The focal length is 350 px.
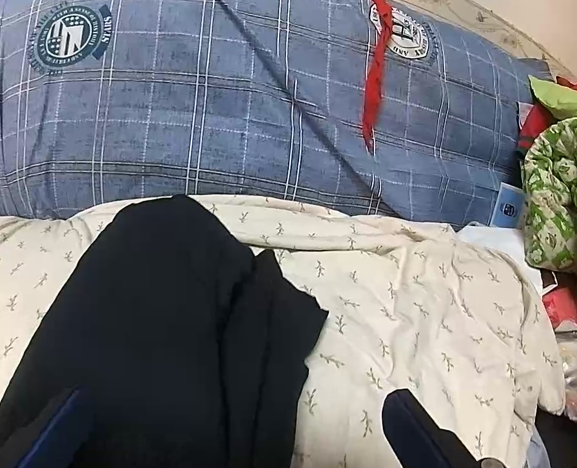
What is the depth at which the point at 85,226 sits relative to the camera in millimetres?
471

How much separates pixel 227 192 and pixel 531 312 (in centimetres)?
50.2

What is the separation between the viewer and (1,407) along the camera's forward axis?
0.544 ft

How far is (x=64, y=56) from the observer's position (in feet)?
1.465

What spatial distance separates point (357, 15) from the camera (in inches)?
21.29

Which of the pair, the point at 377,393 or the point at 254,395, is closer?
the point at 254,395

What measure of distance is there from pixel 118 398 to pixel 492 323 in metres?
0.454

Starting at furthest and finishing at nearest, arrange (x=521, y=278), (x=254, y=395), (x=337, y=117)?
(x=337, y=117) → (x=521, y=278) → (x=254, y=395)

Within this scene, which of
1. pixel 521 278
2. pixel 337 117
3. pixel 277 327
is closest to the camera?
pixel 277 327

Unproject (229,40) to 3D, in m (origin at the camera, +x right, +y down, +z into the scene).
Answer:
(-0.083, -0.322, 0.507)

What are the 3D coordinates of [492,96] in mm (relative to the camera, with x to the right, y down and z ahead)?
(445, -309, 621)

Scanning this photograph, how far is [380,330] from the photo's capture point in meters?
0.390

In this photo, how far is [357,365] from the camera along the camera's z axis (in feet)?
1.110

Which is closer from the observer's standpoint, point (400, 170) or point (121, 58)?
point (121, 58)

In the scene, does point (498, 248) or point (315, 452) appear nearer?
point (315, 452)

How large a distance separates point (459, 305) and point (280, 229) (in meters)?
0.280

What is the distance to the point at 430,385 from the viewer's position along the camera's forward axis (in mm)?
330

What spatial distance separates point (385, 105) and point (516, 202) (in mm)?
334

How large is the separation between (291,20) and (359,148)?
0.818 feet

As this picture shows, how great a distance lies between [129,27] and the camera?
46.5cm

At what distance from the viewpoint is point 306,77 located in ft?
1.779

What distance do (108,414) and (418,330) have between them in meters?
0.331

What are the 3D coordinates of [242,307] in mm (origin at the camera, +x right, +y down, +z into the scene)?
(-40, 64, 300)
